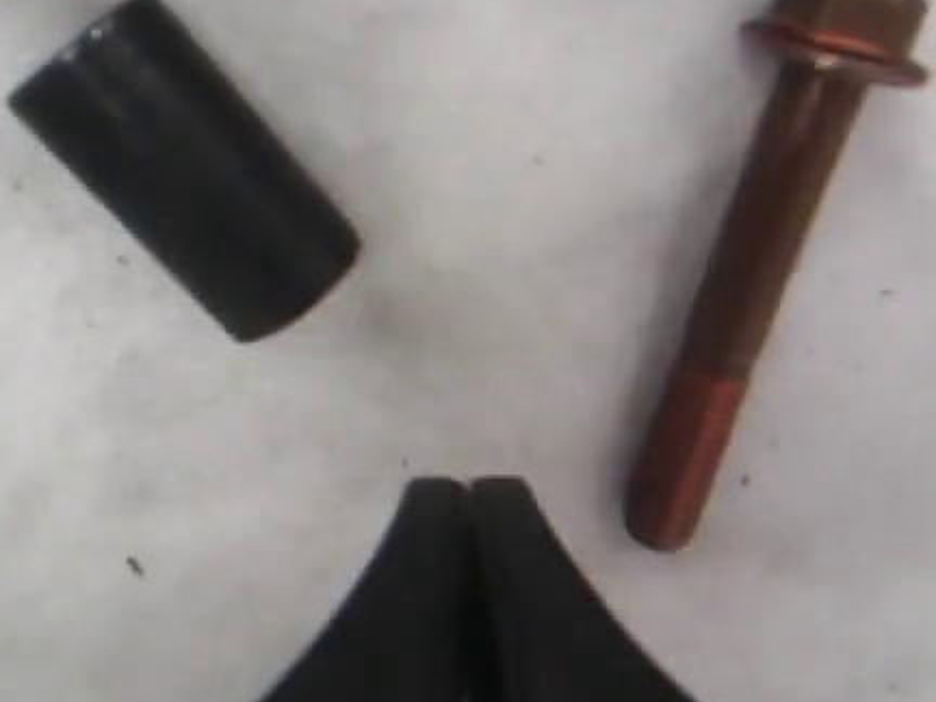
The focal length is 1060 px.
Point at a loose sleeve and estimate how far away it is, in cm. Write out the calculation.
Position in the image: (183, 161)
Opposite edges: (74, 42), (312, 306)
Span in the image = √((312 - 74)² + (306 - 42)²) = 355 px
Actual span ≈ 3.6 cm
Depth = focal length × actual span / span in the image = 1060 × 3.6 / 355 = 10.7 cm
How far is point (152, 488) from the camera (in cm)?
13.7
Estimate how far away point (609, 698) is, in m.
0.07
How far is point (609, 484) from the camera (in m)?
0.15
